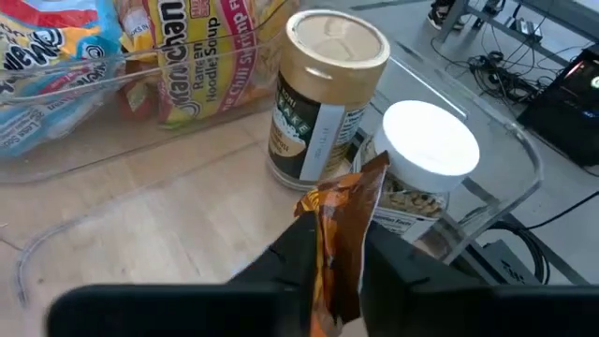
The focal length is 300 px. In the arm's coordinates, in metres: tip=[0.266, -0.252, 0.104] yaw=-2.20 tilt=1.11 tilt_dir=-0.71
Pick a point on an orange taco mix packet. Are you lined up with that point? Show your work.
Orange taco mix packet: at (339, 245)
Going straight down, the gripper lands at: (330, 221)
Gap right in the image ≈ -0.002 m
Gap up in the image ≈ -0.016 m
Image right, in the arm's axes = (cos(yaw), sin(yaw)) = (cos(-2.20), sin(-2.20)) = (-0.589, -0.808)
Image up, in the arm's axes = (-sin(yaw), cos(yaw)) = (0.808, -0.589)
Move = gap right * image right + gap up * image up = -0.002 * (-0.589, -0.808) + (-0.016) * (0.808, -0.589) = (-0.012, 0.011) m
Goal = tip + move = (0.266, -0.252) + (-0.012, 0.011) = (0.254, -0.241) m
Length of the move = sqrt((-0.012)^2 + 0.011^2) = 0.016 m
Lined up (within 0.02 m)? 0.016 < 0.02, so yes
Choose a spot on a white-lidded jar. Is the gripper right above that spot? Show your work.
White-lidded jar: at (422, 168)
Going straight down, the gripper lands at: (330, 221)
Gap right in the image ≈ 0.036 m
Gap up in the image ≈ 0.021 m
Image right, in the arm's axes = (cos(yaw), sin(yaw)) = (cos(-2.20), sin(-2.20)) = (-0.589, -0.808)
Image up, in the arm's axes = (-sin(yaw), cos(yaw)) = (0.808, -0.589)
Move = gap right * image right + gap up * image up = 0.036 * (-0.589, -0.808) + 0.021 * (0.808, -0.589) = (-0.004, -0.041) m
Goal = tip + move = (0.266, -0.252) + (-0.004, -0.041) = (0.262, -0.293) m
Length of the move = sqrt((-0.004)^2 + (-0.041)^2) = 0.041 m
Lined up (within 0.02 m)? 0.041 >= 0.02, so no
